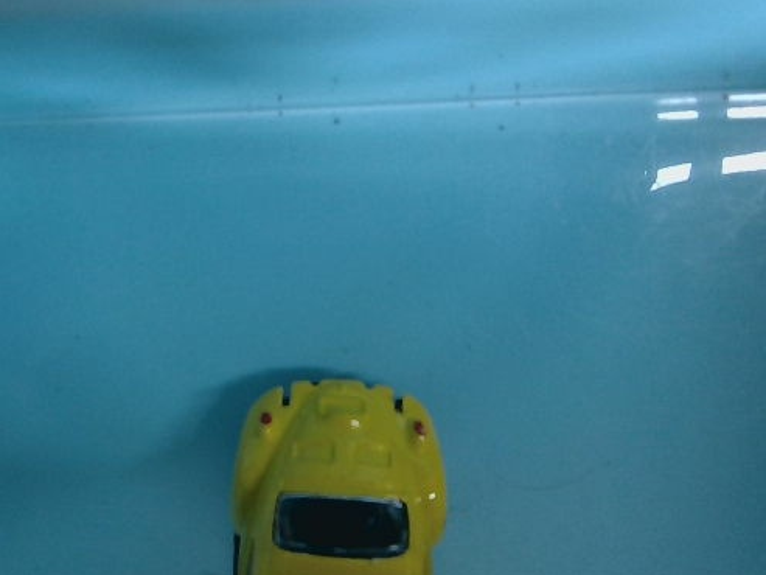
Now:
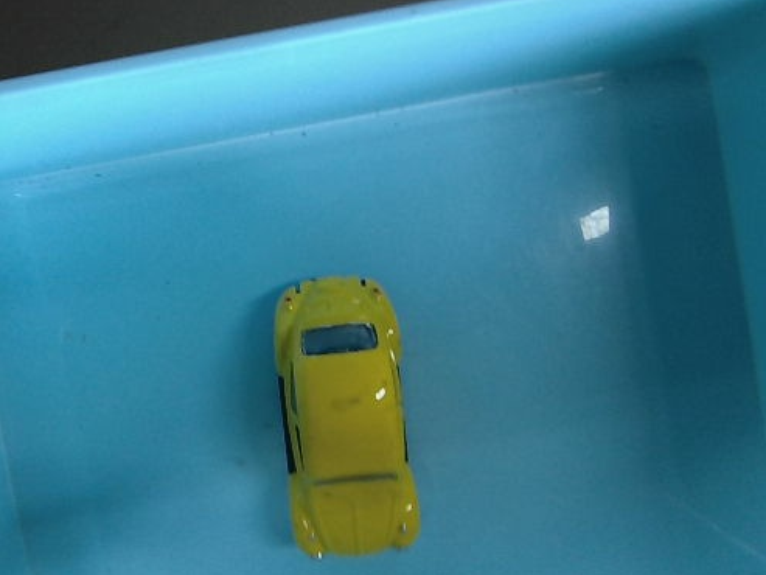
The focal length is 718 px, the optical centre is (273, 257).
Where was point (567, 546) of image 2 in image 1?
out of view
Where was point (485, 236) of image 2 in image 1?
[618, 339]
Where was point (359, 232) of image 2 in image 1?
[406, 300]
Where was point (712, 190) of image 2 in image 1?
out of view
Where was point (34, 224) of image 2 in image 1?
out of view
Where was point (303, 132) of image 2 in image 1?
[337, 118]
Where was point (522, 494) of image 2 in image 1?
out of view
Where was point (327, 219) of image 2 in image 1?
[354, 272]
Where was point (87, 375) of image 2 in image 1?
out of view
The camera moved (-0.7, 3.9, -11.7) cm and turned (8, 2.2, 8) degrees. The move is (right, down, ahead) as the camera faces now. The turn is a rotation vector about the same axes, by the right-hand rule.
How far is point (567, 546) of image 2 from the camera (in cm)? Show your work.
Match in image 1: out of view, so can't triangulate
Depth by eye ≈ 28.5 cm
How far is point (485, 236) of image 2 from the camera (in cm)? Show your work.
Match in image 1: (618, 339)
Lens distortion: small
Corrected for the turn = (618, 339) rotated by (-8, -2.2, -8) degrees = (607, 392)
Disparity in y = 392 - 236 = 156 px
Pixels from centre = 392 - 257 = 135 px
Depth = (focal length · move down - pixels from centre · move ahead) / disparity = (718 · 3.9 - 135 · (-11.7)) / 156 = (2800.2 - (-1579.5)) / 156 = 4379.7 / 156 = 28.1 cm
